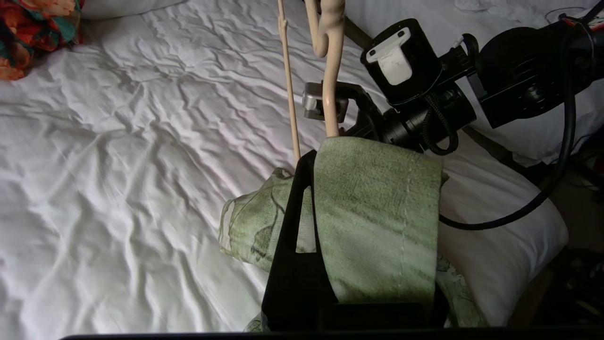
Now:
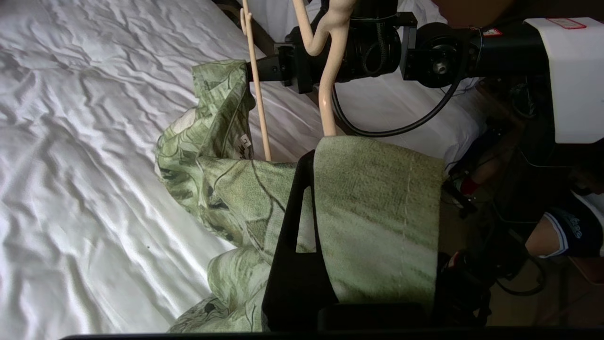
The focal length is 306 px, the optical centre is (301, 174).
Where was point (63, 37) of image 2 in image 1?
[162, 49]
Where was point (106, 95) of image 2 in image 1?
[200, 97]
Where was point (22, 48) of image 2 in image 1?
[132, 64]
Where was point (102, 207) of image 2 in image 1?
[204, 205]
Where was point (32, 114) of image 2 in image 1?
[143, 122]
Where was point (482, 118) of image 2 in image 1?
out of view
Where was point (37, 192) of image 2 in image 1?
[151, 192]
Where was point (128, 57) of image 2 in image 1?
[217, 59]
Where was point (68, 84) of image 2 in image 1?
[169, 91]
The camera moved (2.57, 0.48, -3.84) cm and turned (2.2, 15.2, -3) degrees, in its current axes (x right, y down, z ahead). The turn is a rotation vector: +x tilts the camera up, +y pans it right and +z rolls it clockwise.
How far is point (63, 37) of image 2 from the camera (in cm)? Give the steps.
Match in image 1: (162, 49)
Lens distortion: small
With the camera's turn undone = (162, 49) rotated by (-2.2, -15.2, 3) degrees = (60, 31)
Disparity in y = 31 - 37 = -6 px, too small to triangulate
Depth ≈ 66.1 cm
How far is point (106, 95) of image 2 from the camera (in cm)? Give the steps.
Match in image 1: (200, 97)
Lens distortion: small
With the camera's turn undone = (200, 97) rotated by (-2.2, -15.2, 3) degrees = (105, 92)
Disparity in y = 92 - 95 = -3 px, too small to triangulate
Depth ≈ 60.9 cm
